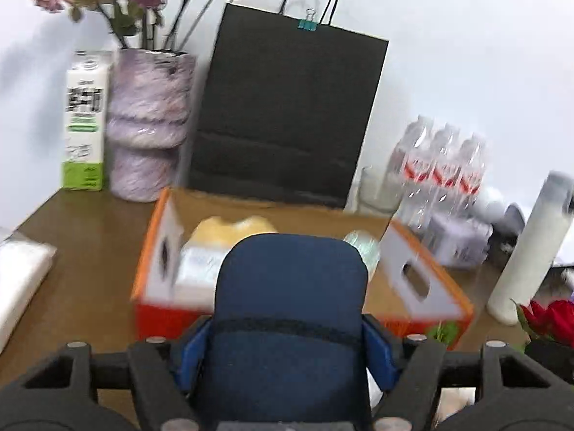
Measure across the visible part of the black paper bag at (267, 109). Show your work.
Real size: about 24.9 cm
Opposite edges: (201, 93), (365, 133)
Size in pixels = sqrt((365 - 201)^2 + (133 - 93)^2) = 169 px
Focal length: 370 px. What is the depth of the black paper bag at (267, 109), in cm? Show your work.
Distance from the camera = focal length * real size / size in pixels = 370 * 24.9 / 169 = 54.5 cm
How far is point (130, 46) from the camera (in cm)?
44.8
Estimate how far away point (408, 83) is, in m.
0.604
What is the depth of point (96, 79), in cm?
46.3
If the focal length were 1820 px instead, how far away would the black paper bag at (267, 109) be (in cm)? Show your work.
Distance from the camera = focal length * real size / size in pixels = 1820 * 24.9 / 169 = 268.2 cm
